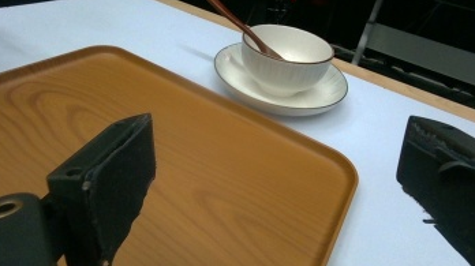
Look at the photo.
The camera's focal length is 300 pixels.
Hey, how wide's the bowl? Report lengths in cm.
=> 10.1 cm
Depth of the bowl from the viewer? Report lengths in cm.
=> 33.4 cm
